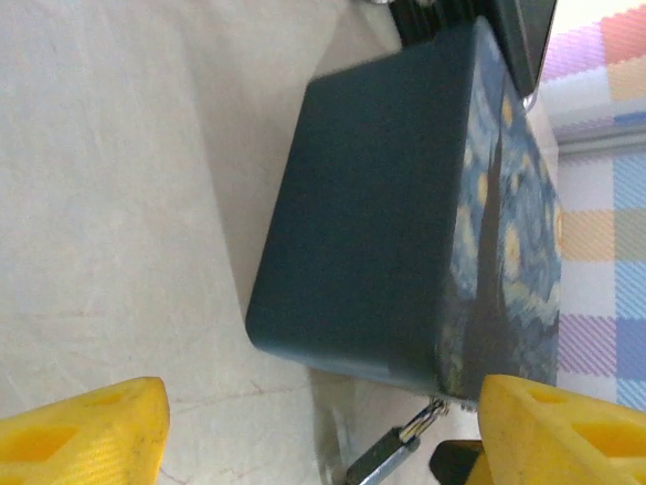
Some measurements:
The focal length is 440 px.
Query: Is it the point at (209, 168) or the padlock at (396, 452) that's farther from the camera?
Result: I think the padlock at (396, 452).
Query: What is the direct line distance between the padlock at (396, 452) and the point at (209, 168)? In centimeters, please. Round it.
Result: It's about 14 centimeters.
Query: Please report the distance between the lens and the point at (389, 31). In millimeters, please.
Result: Close to 252 millimeters.
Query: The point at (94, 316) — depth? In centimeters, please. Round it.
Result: The depth is 12 centimeters.
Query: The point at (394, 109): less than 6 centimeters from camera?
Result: no
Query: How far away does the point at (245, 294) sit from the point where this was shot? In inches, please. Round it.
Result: It's 6 inches away.
